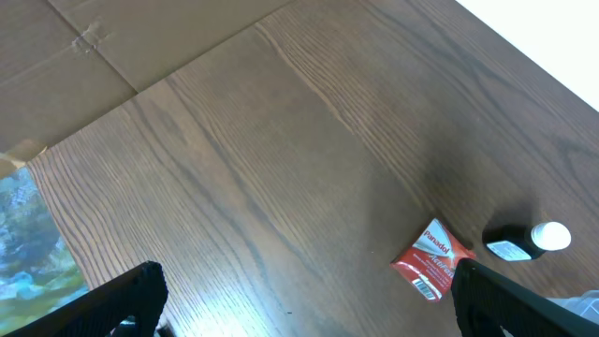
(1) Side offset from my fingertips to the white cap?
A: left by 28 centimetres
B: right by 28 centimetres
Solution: B: right by 28 centimetres
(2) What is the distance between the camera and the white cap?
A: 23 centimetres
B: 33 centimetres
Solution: B: 33 centimetres
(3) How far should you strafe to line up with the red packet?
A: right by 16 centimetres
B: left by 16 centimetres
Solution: A: right by 16 centimetres
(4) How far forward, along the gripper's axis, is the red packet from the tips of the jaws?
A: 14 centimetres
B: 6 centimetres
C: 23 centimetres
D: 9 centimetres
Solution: C: 23 centimetres
